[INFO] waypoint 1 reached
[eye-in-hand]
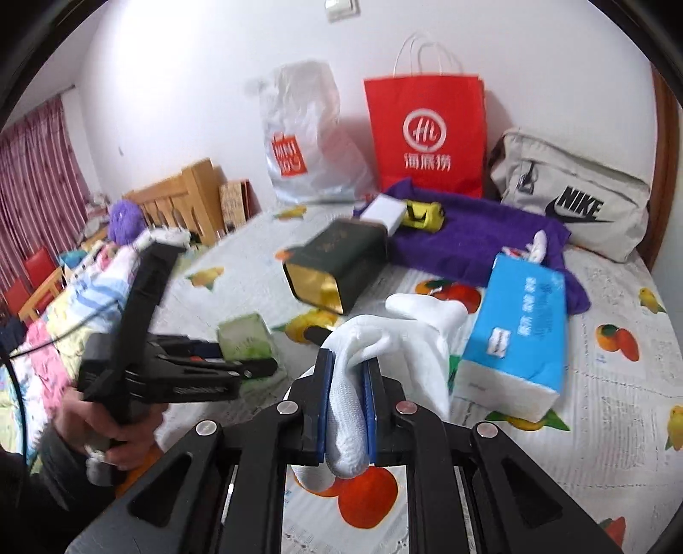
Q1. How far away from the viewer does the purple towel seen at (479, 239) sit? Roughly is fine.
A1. 38 cm.

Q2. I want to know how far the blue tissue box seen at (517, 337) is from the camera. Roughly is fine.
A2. 17 cm.

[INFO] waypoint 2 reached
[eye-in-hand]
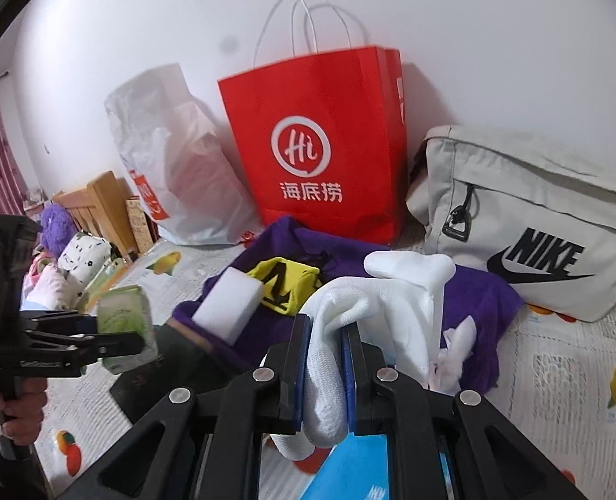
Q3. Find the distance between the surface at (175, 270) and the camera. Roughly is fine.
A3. 45 cm.

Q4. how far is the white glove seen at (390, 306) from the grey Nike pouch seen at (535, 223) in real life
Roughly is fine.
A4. 22 cm.

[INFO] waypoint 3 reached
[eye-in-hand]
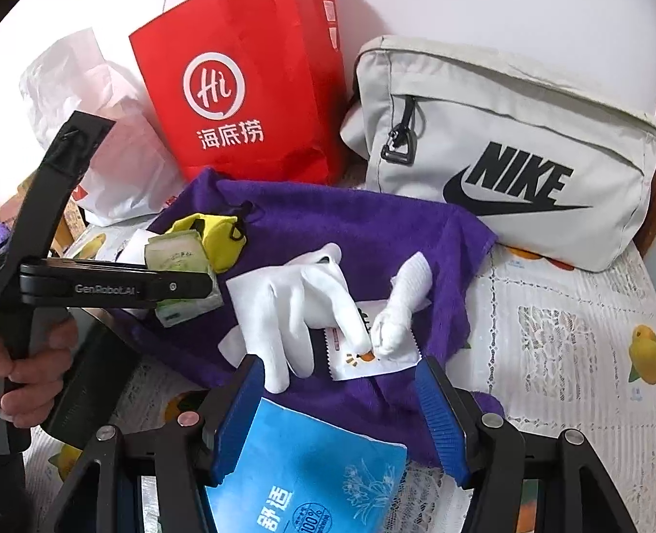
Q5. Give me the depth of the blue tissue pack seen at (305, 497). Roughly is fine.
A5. 10 cm.

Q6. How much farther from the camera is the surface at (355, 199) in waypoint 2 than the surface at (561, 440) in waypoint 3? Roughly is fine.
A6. 29 cm.

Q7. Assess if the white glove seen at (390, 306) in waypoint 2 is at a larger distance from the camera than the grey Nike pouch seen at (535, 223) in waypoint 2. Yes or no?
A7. No.

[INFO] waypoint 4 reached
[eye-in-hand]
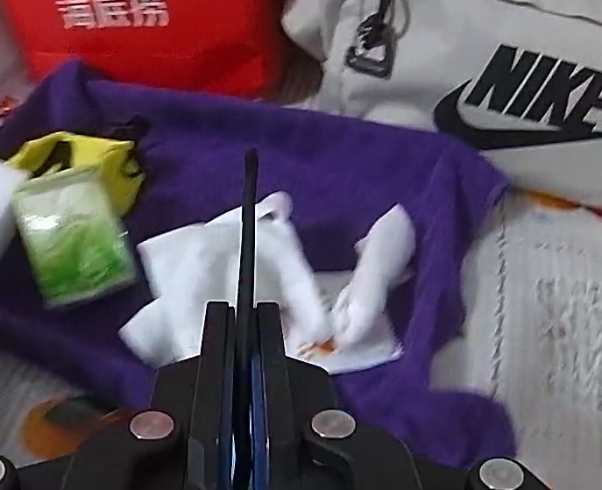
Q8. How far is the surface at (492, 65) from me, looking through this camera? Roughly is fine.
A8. 29 cm.

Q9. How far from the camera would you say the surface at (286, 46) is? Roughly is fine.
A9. 41 cm.

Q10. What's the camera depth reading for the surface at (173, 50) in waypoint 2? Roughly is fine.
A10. 42 cm.

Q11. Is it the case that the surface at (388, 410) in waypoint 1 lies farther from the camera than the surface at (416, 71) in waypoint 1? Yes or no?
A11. No.

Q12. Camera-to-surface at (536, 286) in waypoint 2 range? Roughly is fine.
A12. 22 cm.

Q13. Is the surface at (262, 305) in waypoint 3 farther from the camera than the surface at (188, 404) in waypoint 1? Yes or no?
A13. No.

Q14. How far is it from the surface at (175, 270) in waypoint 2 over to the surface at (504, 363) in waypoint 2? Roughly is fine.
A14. 51 cm.

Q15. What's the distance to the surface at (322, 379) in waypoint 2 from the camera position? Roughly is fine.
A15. 8 cm.

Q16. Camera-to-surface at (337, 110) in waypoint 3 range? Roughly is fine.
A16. 32 cm.

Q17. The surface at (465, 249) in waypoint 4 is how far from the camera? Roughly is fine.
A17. 31 cm.

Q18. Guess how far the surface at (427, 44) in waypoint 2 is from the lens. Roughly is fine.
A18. 27 cm.

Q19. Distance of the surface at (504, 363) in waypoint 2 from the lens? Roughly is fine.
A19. 20 cm.

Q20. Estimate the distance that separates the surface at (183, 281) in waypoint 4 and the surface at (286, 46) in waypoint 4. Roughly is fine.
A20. 25 cm.

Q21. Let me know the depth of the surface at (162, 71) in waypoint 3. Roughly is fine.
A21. 26 cm.

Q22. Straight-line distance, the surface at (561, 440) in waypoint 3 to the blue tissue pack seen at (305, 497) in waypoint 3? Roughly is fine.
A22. 10 cm.

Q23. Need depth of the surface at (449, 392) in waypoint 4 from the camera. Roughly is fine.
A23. 22 cm.

